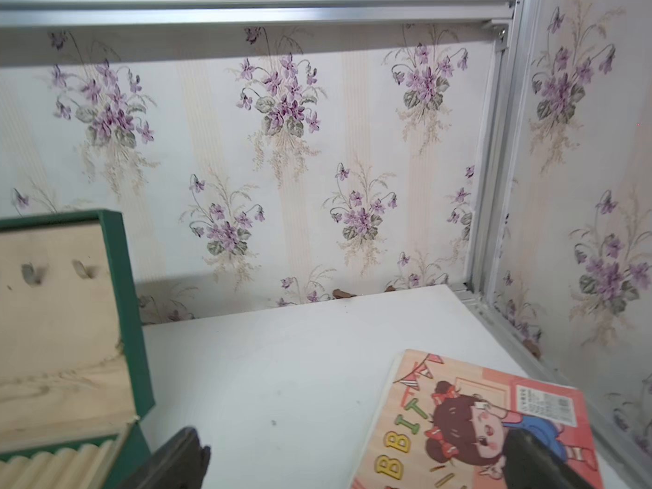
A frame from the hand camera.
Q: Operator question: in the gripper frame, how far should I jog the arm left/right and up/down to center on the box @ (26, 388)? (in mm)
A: 278 millimetres left, then 121 millimetres down
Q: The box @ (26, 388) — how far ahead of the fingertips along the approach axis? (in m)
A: approximately 0.13 metres
